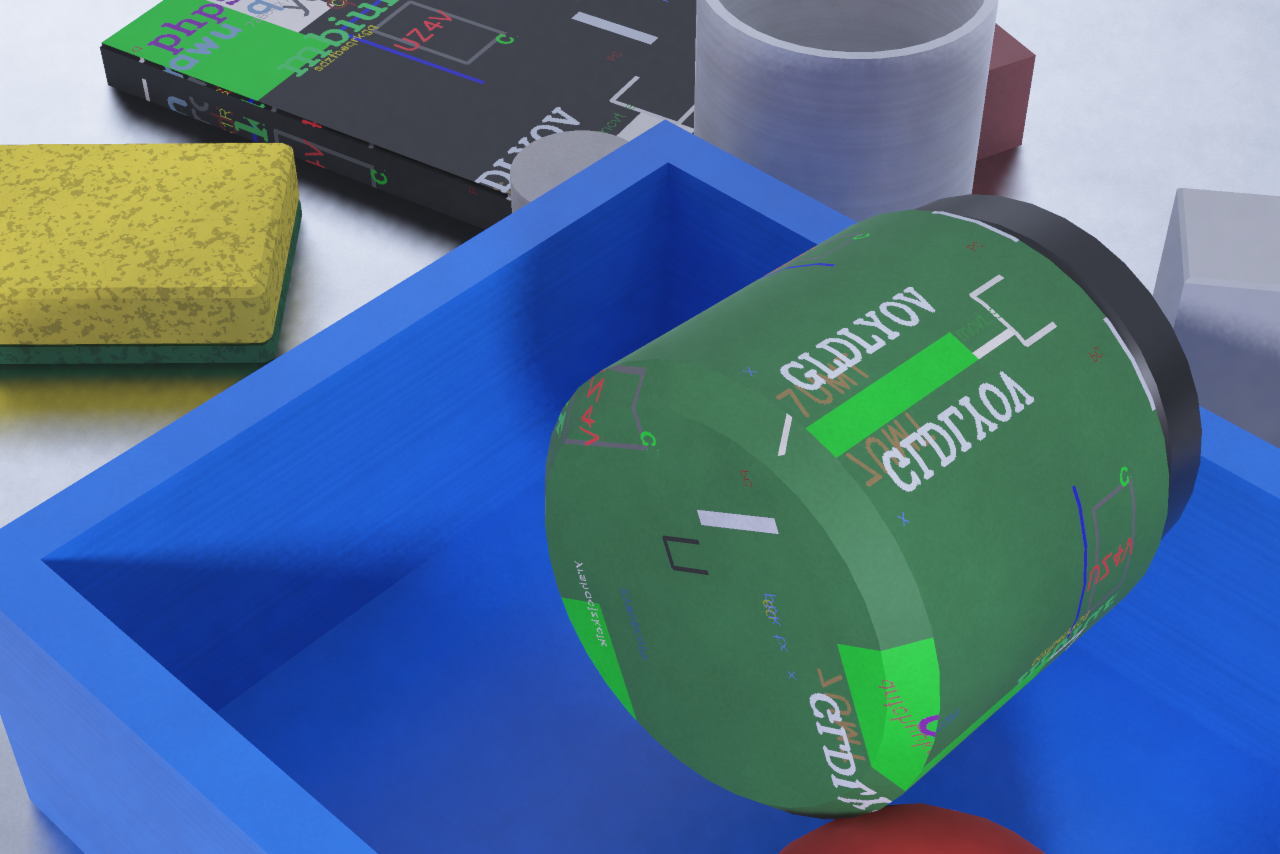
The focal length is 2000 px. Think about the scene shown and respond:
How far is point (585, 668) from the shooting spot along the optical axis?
452mm

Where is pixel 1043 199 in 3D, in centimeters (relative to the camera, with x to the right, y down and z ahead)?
(11.8, -6.7, 58.5)

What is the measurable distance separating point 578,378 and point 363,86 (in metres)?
0.160

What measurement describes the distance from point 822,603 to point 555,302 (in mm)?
163

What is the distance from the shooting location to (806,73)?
481 mm

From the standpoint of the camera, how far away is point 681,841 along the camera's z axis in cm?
41.8

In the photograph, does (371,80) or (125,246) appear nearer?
(125,246)

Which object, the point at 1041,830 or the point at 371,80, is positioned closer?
the point at 1041,830

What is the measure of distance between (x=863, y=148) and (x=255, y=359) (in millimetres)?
169

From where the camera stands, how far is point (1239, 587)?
0.410m

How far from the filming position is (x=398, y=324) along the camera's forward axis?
16.87 inches

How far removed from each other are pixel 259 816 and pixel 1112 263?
0.593 ft

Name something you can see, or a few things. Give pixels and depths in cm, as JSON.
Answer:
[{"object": "book", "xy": [415, 81], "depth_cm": 60.3}]

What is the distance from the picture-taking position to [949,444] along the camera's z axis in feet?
1.060

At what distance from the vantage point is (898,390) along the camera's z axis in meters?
0.325

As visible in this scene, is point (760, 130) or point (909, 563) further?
point (760, 130)

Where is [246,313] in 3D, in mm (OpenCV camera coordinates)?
(-102, -29, 520)

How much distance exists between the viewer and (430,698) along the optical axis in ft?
1.463
